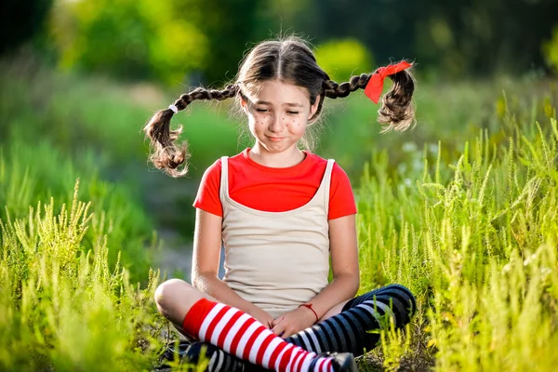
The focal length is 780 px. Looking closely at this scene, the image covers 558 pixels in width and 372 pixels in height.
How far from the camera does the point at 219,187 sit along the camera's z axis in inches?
119

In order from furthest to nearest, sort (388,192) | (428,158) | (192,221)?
(192,221), (428,158), (388,192)

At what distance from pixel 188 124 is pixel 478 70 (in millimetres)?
13557

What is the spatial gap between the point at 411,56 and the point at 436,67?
1023cm

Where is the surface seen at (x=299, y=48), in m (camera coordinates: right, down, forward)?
(0.08, -0.55, 3.13)

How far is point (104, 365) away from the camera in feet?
6.63

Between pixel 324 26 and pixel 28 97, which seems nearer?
pixel 28 97

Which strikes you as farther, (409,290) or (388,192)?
(388,192)

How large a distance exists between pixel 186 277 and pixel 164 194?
4.72 meters

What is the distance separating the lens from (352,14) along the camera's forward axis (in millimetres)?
44938

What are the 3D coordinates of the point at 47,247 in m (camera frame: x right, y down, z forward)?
(-0.81, 0.22, 2.74)

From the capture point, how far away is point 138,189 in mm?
7871

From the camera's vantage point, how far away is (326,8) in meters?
45.8

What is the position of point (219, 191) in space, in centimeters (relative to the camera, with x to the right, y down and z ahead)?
(-23, 2, 302)

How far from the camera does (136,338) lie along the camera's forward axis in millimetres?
2723

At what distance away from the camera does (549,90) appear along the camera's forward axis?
19.6 ft

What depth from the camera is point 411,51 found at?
4166 centimetres

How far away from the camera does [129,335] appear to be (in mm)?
2430

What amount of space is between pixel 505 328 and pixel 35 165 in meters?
4.26

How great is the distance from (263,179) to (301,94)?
36 cm

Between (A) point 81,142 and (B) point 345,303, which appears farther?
(A) point 81,142

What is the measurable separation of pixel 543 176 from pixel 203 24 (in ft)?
94.9

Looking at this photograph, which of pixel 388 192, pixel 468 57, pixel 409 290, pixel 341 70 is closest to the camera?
pixel 409 290
